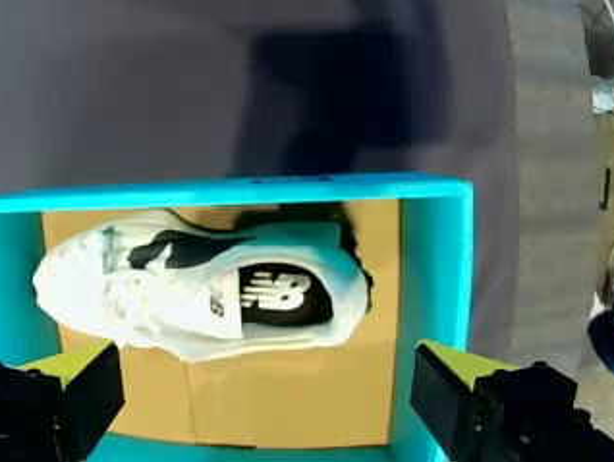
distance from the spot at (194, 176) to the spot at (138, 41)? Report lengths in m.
0.143
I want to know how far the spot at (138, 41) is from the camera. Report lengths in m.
0.332
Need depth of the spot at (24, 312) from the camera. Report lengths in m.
0.319
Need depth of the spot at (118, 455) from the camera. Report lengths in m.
0.364
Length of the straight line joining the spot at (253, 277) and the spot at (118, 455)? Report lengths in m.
0.267
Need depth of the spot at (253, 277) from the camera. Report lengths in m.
0.324
